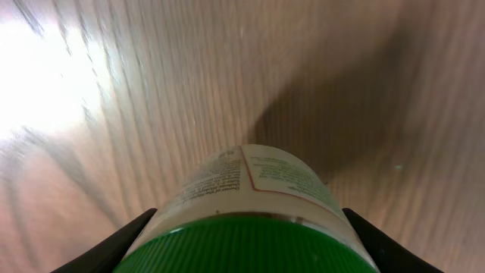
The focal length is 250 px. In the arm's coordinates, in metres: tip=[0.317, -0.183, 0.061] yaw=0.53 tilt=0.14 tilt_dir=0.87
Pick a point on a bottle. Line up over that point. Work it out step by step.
Bottle: pixel (254, 183)
Going straight down, the gripper lands at: (228, 145)
Gap right in the picture ≈ 0.002 m
Gap up in the picture ≈ 0.028 m, after correcting for the viewing angle (in raw pixels, the point is below the landing spot)
Picture right, in the arm's axes = (cos(yaw), sin(yaw)) = (cos(0.53), sin(0.53)) = (0.863, 0.506)
Picture up, in the arm's axes = (-sin(yaw), cos(yaw)) = (-0.506, 0.863)
Move = gap right × picture right + gap up × picture up = 0.002 × (0.863, 0.506) + 0.028 × (-0.506, 0.863) = (-0.012, 0.025) m
Goal = tip + move = (0.317, -0.183) + (-0.012, 0.025) = (0.305, -0.158) m
Length of the move = √((-0.012)² + 0.025²) = 0.028 m
Lined up before the move (within 0.02 m)? 0.028 ≥ 0.02, so no
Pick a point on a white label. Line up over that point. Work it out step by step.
White label: pixel (279, 171)
Going straight down, the gripper lands at: (228, 145)
Gap right in the picture ≈ 0.012 m
Gap up in the picture ≈ 0.025 m, after correcting for the viewing angle (in raw pixels, the point is below the landing spot)
Picture right, in the arm's axes = (cos(yaw), sin(yaw)) = (cos(0.53), sin(0.53)) = (0.863, 0.506)
Picture up, in the arm's axes = (-sin(yaw), cos(yaw)) = (-0.506, 0.863)
Move = gap right × picture right + gap up × picture up = 0.012 × (0.863, 0.506) + 0.025 × (-0.506, 0.863) = (-0.002, 0.028) m
Goal = tip + move = (0.317, -0.183) + (-0.002, 0.028) = (0.315, -0.155) m
Length of the move = √((-0.002)² + 0.028²) = 0.028 m
Lined up before the move (within 0.02 m)? 0.028 ≥ 0.02, so no
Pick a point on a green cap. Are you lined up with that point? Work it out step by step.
Green cap: pixel (250, 246)
Going straight down, the gripper lands at: (228, 145)
Gap right in the picture ≈ -0.003 m
Gap up in the picture ≈ 0.027 m, after correcting for the viewing angle (in raw pixels, the point is below the landing spot)
Picture right, in the arm's axes = (cos(yaw), sin(yaw)) = (cos(0.53), sin(0.53)) = (0.863, 0.506)
Picture up, in the arm's axes = (-sin(yaw), cos(yaw)) = (-0.506, 0.863)
Move = gap right × picture right + gap up × picture up = -0.003 × (0.863, 0.506) + 0.027 × (-0.506, 0.863) = (-0.016, 0.022) m
Goal = tip + move = (0.317, -0.183) + (-0.016, 0.022) = (0.301, -0.161) m
Length of the move = √((-0.016)² + 0.022²) = 0.027 m
Lined up (within 0.02 m)? 0.027 ≥ 0.02, so no
